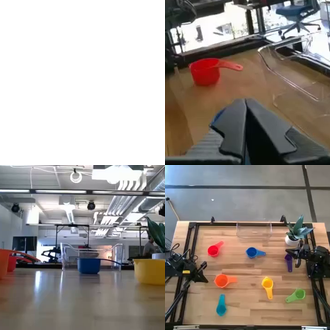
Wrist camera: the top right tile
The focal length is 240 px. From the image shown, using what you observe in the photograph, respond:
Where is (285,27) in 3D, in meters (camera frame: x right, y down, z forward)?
(0.595, -0.884, 3.755)

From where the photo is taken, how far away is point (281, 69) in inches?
24.35

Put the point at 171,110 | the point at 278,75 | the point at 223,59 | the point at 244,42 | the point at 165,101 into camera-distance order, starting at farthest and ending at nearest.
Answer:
the point at 244,42 → the point at 223,59 → the point at 278,75 → the point at 165,101 → the point at 171,110

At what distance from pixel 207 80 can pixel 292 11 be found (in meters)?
3.227

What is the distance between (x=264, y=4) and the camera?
2416mm

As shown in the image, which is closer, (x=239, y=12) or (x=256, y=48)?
(x=256, y=48)

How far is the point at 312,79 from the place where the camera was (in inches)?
21.39

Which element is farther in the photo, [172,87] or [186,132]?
[172,87]

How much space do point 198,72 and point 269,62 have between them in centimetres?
20.8

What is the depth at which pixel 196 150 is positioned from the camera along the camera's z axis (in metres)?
0.061

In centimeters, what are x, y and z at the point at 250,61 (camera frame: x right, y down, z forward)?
(0.8, -6.2, 70.3)

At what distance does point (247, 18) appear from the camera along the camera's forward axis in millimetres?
3034

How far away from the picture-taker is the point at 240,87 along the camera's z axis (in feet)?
1.840

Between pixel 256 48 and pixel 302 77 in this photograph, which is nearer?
pixel 302 77

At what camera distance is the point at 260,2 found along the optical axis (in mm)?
2450

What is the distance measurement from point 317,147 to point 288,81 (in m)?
0.491

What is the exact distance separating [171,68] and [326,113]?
1.622 ft

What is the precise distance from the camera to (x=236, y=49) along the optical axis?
80.1 centimetres

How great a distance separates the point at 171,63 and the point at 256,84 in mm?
316

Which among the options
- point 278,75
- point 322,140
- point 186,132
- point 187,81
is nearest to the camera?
point 322,140

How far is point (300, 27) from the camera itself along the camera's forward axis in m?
3.716

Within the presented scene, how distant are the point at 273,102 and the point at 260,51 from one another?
0.998 ft

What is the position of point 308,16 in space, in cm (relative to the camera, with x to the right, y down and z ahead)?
(92.4, -101.6, 362.7)
